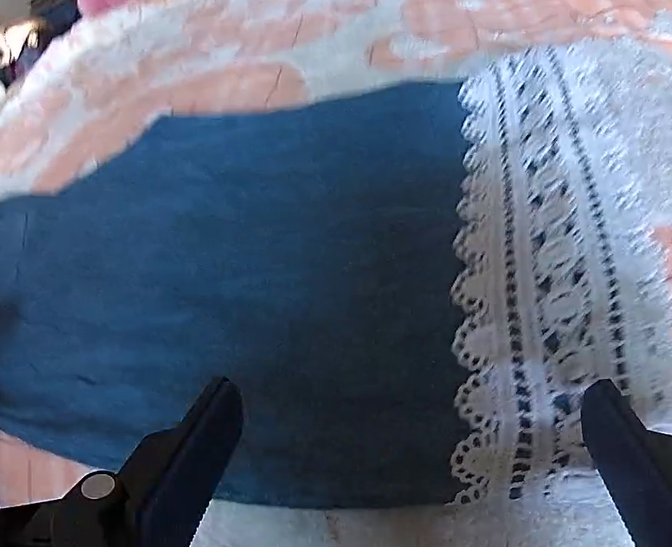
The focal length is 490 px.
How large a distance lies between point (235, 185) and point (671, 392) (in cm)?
21.8

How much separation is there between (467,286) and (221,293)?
0.102 m

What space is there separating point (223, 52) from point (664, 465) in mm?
480

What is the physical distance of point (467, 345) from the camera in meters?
0.148

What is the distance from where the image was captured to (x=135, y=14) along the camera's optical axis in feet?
2.315

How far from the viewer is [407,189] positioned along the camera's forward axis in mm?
201

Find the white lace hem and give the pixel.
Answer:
(537, 275)

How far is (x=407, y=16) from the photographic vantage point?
359 mm

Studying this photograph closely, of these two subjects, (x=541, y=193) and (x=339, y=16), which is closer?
(x=541, y=193)

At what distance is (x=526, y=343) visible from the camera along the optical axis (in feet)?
0.456

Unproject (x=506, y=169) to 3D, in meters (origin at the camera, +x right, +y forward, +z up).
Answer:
(0.067, 0.182, 0.041)

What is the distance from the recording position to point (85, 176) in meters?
0.328

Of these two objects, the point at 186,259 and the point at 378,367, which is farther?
the point at 186,259

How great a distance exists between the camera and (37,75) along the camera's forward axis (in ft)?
2.408

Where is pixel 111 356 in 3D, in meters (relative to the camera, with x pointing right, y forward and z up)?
(-0.102, 0.202, -0.037)

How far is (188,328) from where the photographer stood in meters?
0.197

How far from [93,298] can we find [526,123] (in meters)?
0.226

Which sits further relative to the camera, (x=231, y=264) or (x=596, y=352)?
(x=231, y=264)
